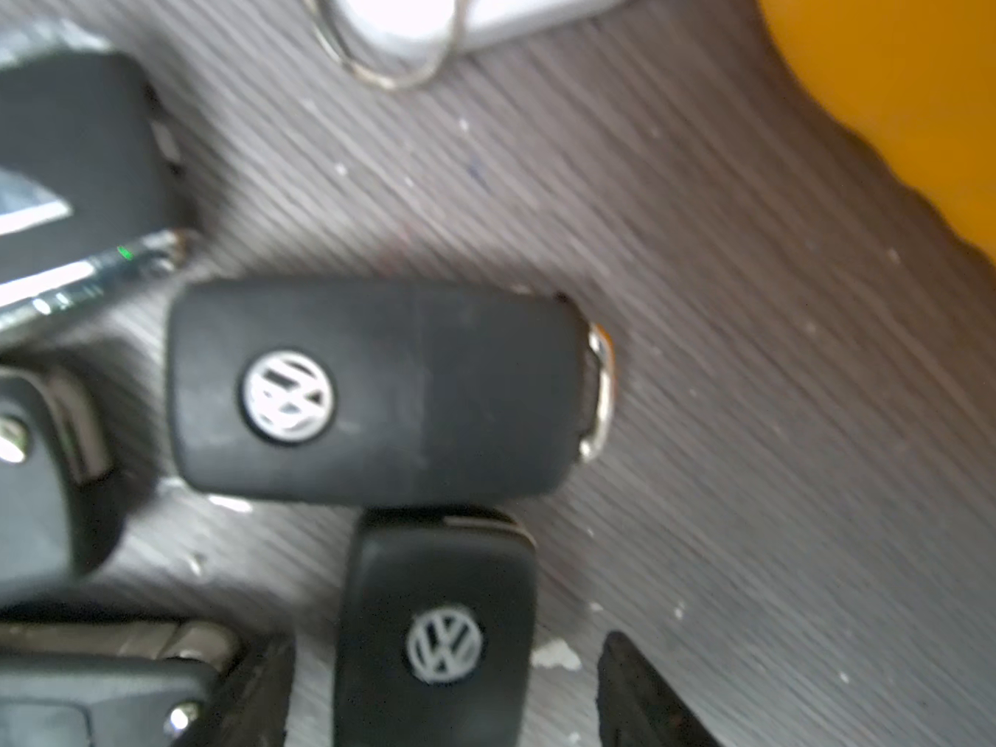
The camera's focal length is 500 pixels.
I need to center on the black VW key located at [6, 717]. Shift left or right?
Left.
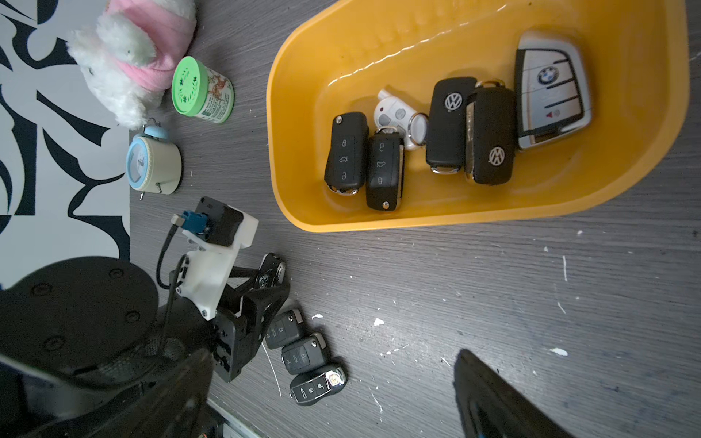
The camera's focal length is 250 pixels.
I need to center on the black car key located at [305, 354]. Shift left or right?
Left.
